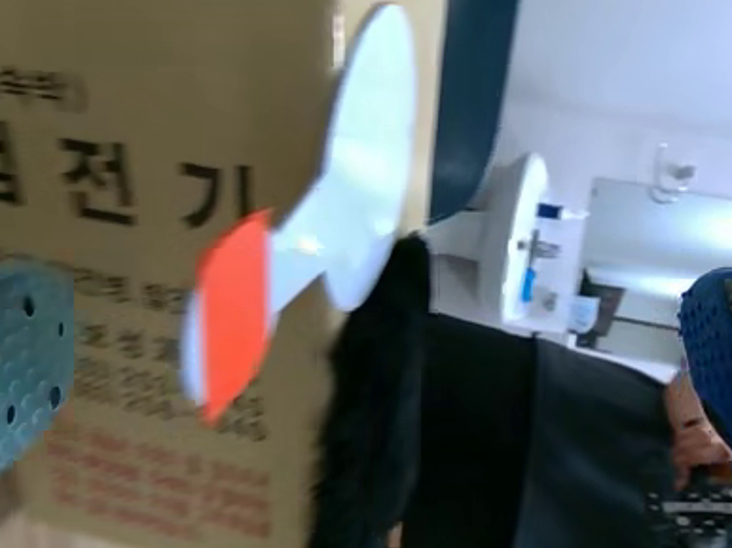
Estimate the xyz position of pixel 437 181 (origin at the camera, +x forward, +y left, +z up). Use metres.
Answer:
(0.647, -0.063, 0.081)

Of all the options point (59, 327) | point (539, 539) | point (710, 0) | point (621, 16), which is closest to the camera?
point (59, 327)

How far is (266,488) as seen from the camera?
20.3 cm

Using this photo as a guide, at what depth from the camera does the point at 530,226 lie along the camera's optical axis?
8.511 feet

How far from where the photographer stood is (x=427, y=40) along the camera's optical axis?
8.03 inches

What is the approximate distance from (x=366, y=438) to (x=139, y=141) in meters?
0.088

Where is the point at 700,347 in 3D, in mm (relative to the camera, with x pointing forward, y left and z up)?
(103, -48, -11)

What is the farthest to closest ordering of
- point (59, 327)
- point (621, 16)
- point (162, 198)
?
point (621, 16)
point (162, 198)
point (59, 327)

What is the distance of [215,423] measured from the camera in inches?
7.76

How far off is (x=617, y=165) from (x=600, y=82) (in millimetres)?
392

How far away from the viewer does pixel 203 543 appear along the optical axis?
0.741 feet

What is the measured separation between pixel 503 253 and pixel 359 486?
2344 mm

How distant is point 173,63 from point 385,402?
0.095 metres

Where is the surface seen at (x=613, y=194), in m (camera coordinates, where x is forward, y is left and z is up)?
(2.762, -0.947, 0.305)

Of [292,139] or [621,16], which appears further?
[621,16]

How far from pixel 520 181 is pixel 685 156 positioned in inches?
27.17

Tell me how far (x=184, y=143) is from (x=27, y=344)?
0.066m

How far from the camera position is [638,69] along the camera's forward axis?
227.9 cm

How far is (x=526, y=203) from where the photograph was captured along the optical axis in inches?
98.57

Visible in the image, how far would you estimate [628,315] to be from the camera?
113.95 inches

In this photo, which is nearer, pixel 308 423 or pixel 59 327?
pixel 59 327

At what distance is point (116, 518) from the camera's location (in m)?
0.235
